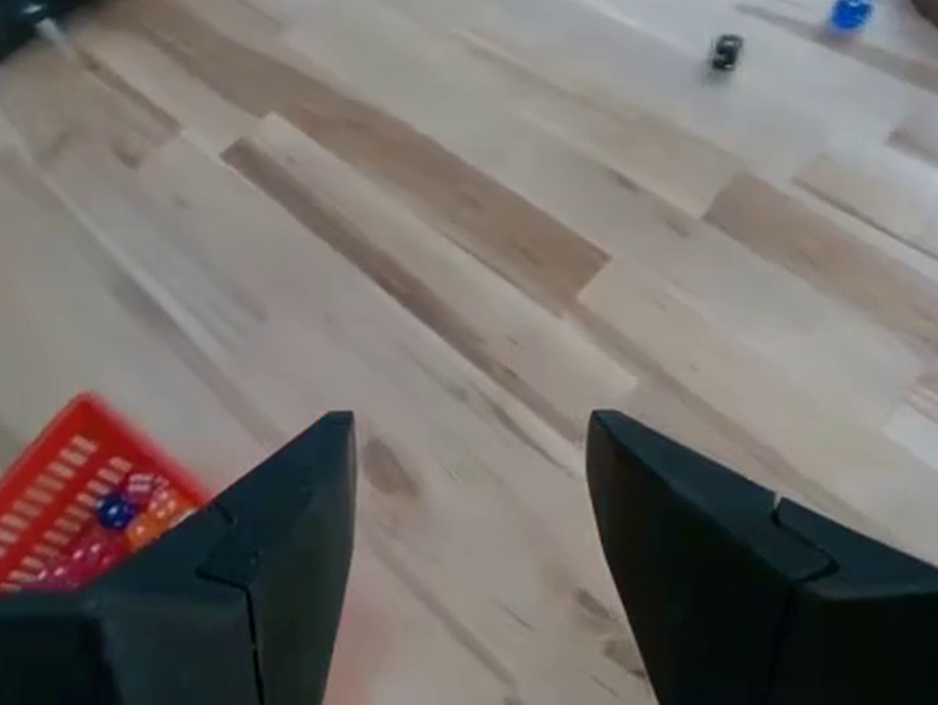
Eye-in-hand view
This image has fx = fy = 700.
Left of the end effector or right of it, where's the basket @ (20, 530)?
Left

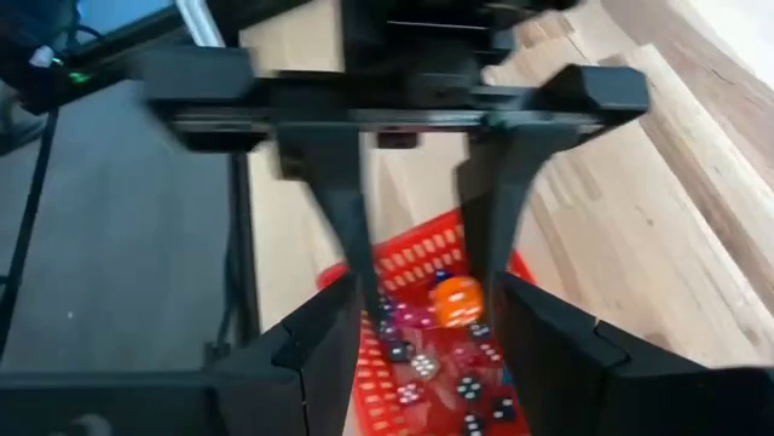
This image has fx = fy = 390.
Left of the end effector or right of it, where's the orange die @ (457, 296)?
Right

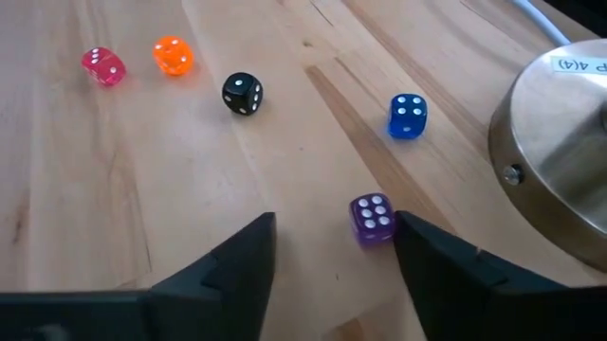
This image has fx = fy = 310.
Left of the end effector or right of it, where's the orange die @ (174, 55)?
Left

